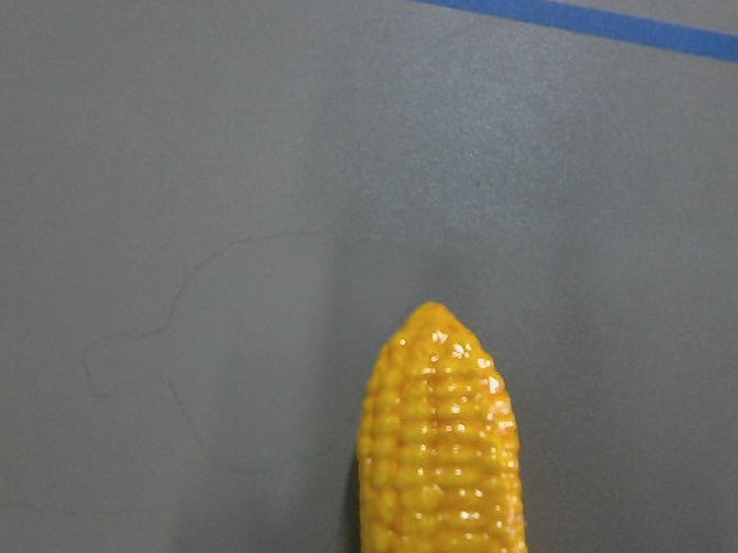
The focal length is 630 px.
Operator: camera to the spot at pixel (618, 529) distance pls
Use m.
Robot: 0.164 metres
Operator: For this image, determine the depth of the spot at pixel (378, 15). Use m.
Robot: 0.210 metres
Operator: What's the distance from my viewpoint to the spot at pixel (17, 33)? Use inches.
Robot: 8.4 inches
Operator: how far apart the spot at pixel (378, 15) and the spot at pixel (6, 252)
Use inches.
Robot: 5.5 inches
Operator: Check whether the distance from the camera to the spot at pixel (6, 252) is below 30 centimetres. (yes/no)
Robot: yes
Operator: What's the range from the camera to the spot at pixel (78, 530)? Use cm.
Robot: 17.0 centimetres
